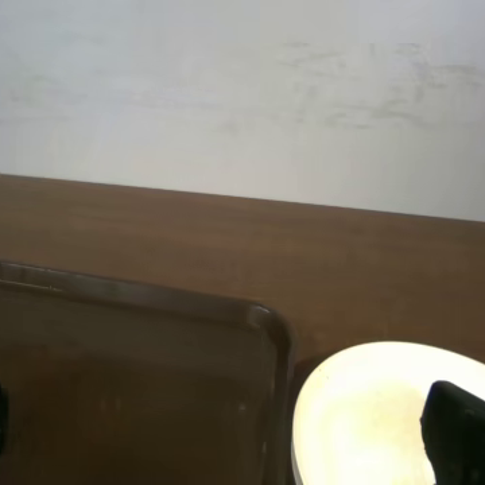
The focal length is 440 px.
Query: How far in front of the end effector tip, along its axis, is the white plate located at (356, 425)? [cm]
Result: Approximately 14.4 centimeters.
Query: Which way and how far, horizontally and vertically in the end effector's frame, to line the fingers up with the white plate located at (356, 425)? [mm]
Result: Move 96 millimeters to the right and 163 millimeters down.
